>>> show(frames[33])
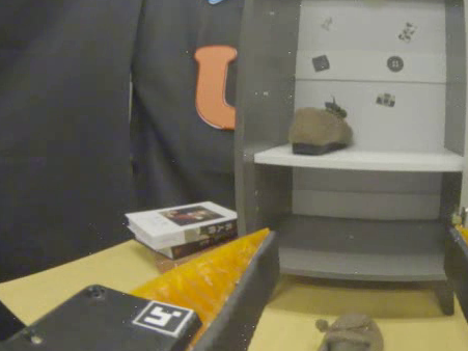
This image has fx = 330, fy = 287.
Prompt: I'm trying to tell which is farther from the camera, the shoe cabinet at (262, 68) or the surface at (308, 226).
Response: Looks like the surface at (308, 226).

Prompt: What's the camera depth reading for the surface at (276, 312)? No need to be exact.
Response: The surface at (276, 312) sits about 56 cm away.

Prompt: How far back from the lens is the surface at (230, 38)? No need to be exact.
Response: That's 100 cm.

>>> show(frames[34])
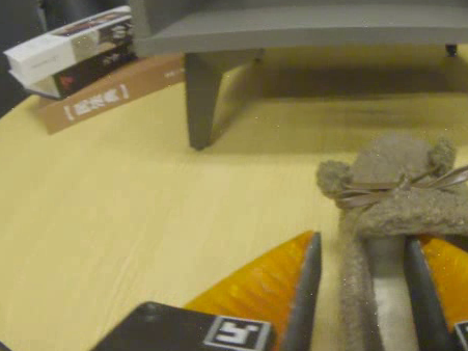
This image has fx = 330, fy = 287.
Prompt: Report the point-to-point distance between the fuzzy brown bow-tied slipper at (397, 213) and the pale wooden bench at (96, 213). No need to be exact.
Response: Approximately 24 cm.

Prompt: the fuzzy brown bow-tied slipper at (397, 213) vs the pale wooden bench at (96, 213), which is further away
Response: The pale wooden bench is further.

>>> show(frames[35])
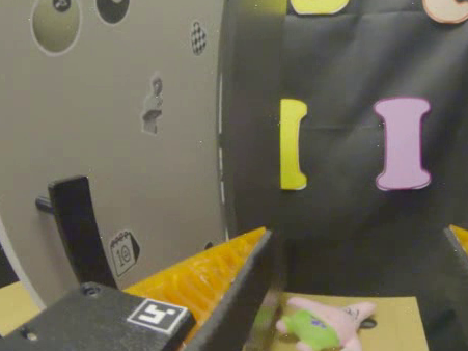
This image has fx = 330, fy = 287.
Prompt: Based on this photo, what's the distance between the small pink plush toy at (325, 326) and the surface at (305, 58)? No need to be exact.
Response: I'd say 78 cm.

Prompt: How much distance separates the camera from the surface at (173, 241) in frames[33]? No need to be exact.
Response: About 72 cm.

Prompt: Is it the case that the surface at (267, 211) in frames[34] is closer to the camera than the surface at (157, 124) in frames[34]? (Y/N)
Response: Y

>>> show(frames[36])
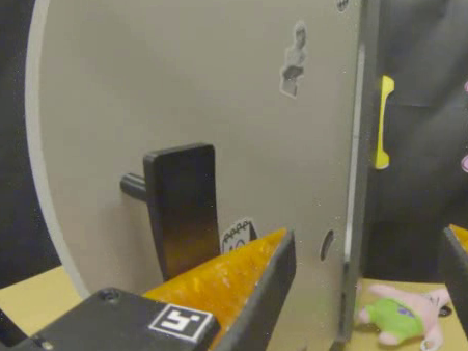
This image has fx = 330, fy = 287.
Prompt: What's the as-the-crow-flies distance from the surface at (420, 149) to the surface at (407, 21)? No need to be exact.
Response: I'd say 40 cm.

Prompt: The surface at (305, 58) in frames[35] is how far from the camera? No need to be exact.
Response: Looks like 84 cm.

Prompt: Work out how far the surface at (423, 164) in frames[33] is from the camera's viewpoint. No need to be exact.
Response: Depth: 42 cm.

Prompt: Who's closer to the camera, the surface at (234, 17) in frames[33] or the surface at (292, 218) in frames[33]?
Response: The surface at (292, 218) in frames[33] is in front.

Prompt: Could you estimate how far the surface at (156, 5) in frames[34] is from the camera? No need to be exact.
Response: 22 cm from the camera.

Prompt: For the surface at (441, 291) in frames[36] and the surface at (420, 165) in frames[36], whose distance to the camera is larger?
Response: The surface at (420, 165) in frames[36] is deeper.

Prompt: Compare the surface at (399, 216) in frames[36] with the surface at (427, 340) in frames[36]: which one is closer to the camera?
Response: It looks like the surface at (427, 340) in frames[36] is nearer.

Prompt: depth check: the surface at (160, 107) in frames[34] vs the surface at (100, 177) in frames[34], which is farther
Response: The surface at (160, 107) in frames[34] is more distant.

